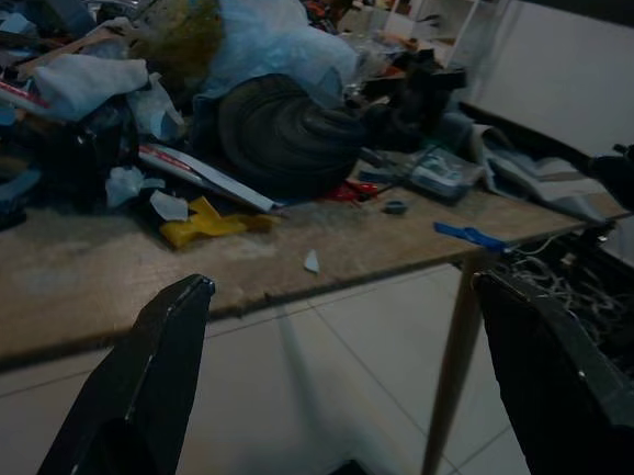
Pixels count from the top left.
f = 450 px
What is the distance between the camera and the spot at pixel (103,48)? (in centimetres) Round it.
41 centimetres.
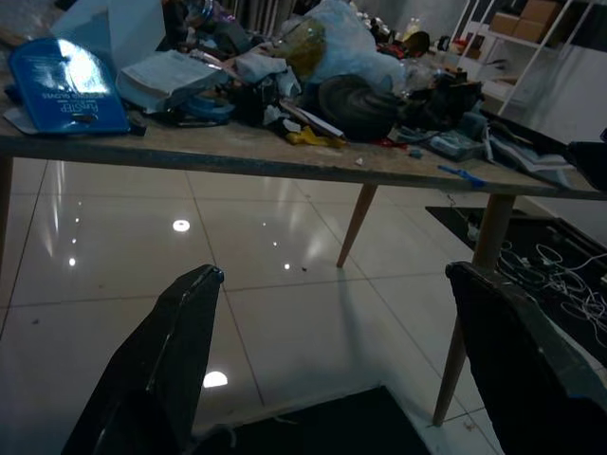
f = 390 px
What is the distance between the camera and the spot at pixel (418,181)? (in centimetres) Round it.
49 centimetres.
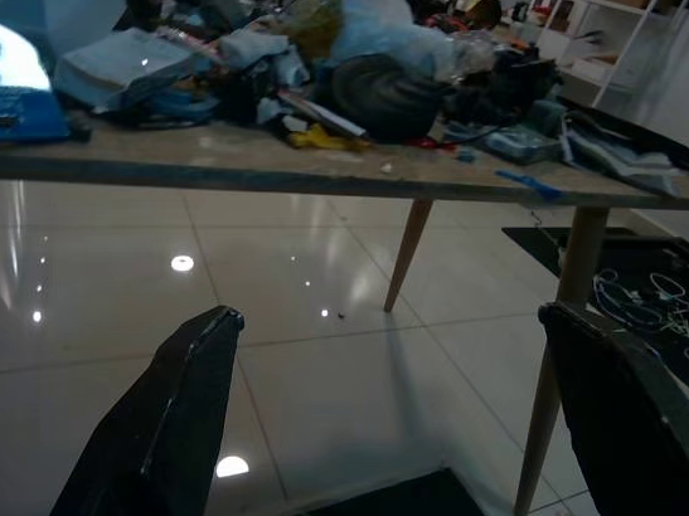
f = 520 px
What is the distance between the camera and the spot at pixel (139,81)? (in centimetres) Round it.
41 centimetres.
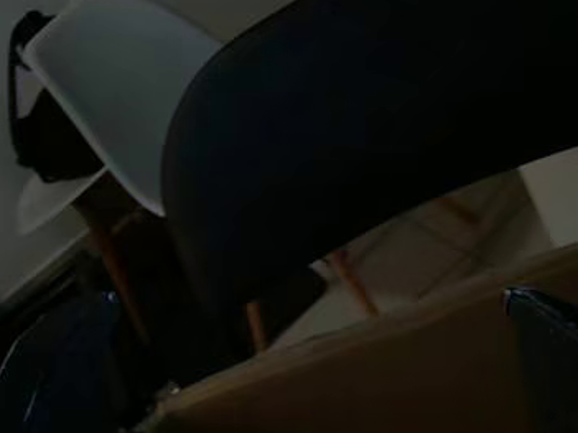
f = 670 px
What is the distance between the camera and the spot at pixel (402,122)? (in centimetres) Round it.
47 centimetres.
